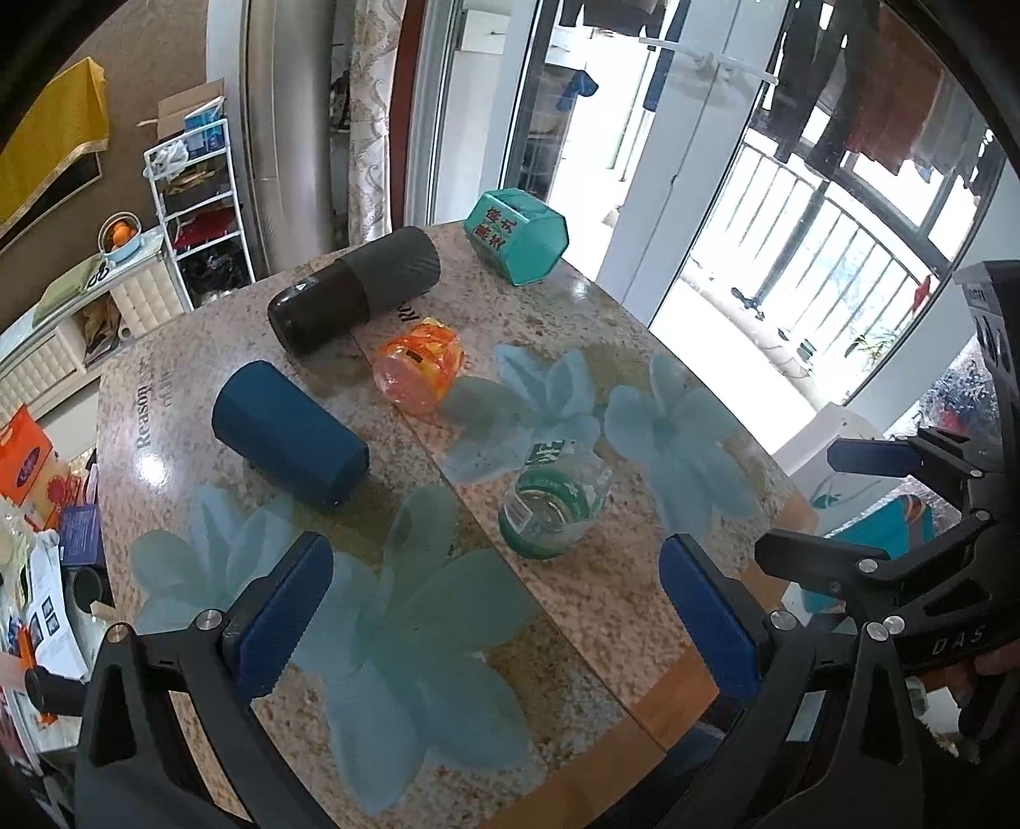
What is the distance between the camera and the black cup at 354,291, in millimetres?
Maybe 338 millimetres.

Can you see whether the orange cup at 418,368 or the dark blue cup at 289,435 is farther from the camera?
The orange cup is further.

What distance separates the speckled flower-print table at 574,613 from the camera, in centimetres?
Somewhere near 26.6 centimetres.

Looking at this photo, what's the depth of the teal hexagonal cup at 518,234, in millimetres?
409 millimetres from the camera.

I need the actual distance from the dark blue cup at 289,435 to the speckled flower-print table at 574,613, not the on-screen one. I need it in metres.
About 0.242 metres, straight-line.

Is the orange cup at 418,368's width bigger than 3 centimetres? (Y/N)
Y

